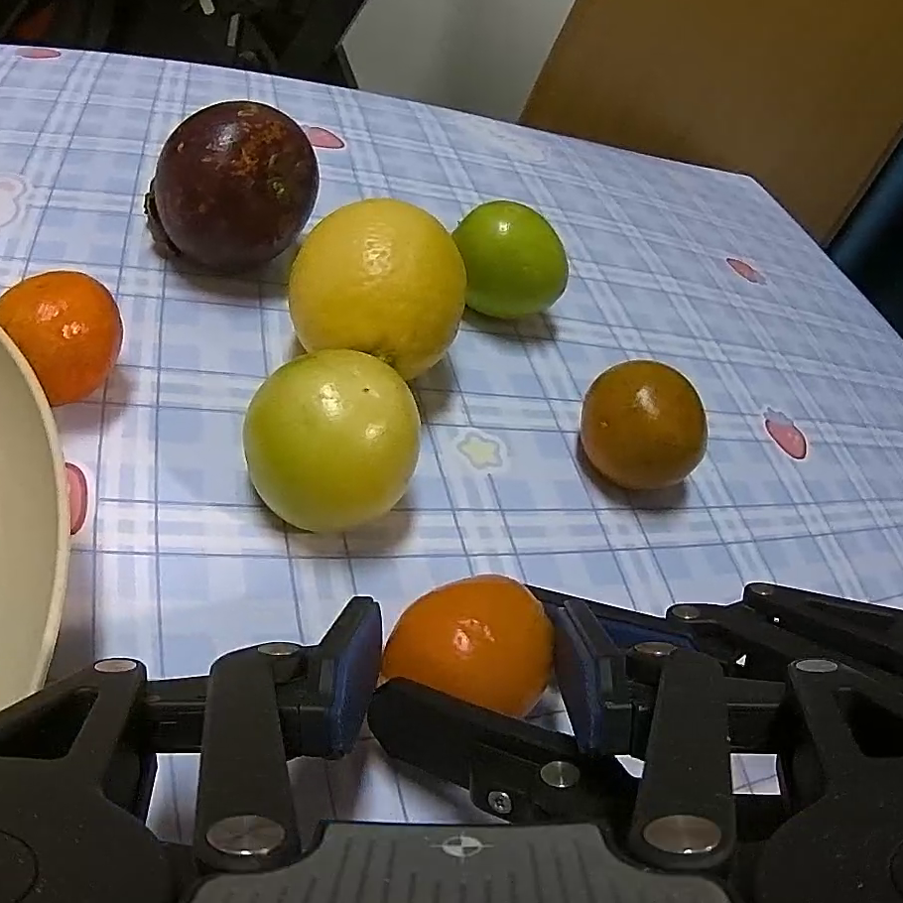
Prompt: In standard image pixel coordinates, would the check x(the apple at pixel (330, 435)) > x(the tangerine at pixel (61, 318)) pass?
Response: yes

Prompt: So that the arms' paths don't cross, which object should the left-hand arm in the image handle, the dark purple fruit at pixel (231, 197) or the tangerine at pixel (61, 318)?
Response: the tangerine

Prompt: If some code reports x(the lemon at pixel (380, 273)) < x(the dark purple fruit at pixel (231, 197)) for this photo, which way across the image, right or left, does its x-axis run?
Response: left

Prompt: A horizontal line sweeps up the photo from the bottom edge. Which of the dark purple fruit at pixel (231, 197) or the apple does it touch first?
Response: the apple

